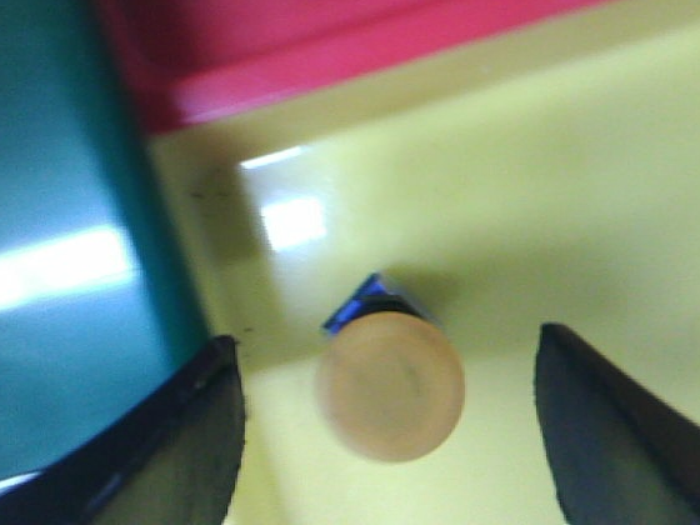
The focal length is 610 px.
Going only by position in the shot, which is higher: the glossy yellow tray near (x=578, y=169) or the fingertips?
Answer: the glossy yellow tray near (x=578, y=169)
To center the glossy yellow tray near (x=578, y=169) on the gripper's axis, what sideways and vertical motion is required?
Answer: right by 6.8 cm; up by 0.5 cm
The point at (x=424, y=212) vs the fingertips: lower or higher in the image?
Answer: higher
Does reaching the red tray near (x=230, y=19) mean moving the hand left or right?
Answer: left
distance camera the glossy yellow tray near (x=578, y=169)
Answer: 22.7 cm
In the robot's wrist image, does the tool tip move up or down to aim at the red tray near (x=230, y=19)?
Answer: up
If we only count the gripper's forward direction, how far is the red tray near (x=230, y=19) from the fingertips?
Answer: 13.2 cm
